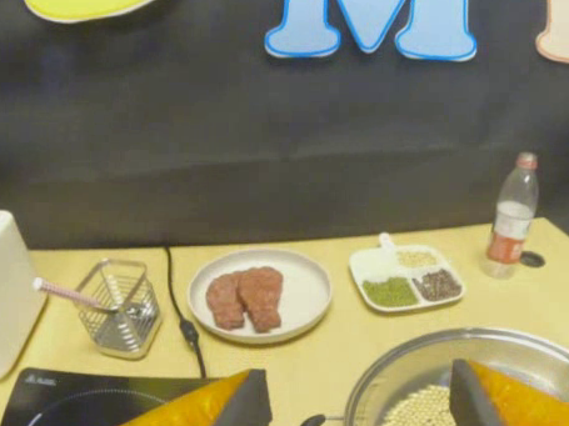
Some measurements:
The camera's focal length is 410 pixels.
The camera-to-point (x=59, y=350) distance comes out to 20.1 inches.
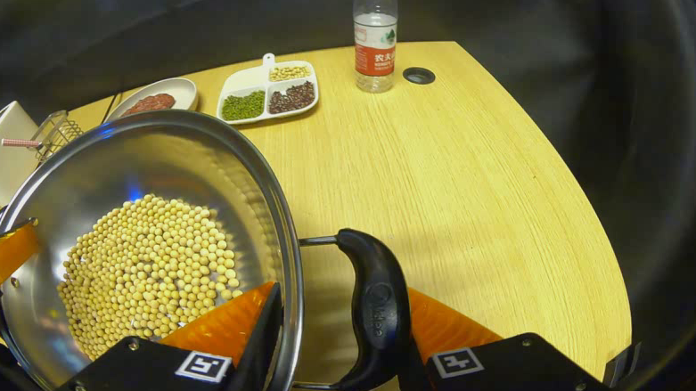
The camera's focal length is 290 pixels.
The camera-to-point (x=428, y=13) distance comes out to 17.8 inches.
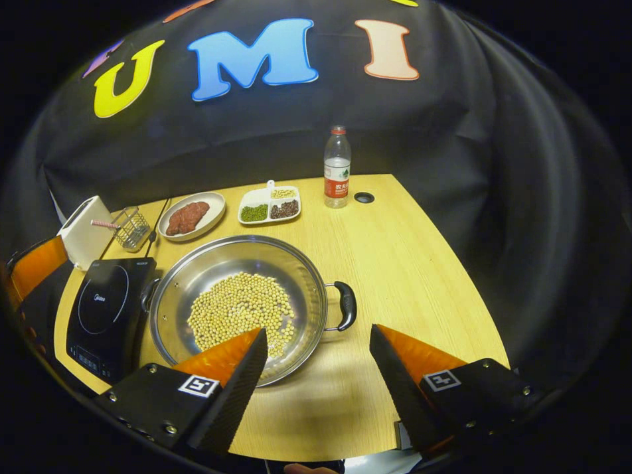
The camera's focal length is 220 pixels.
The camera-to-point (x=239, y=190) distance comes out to 25.4 inches.
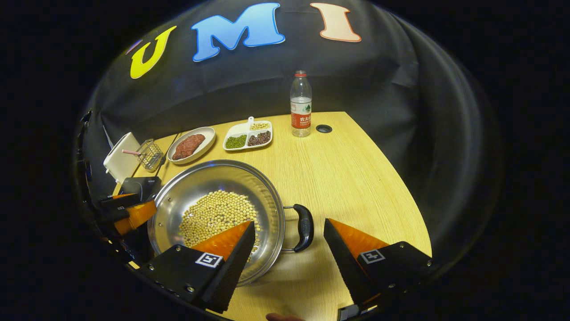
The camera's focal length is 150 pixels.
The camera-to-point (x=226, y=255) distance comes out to 2.9 inches.
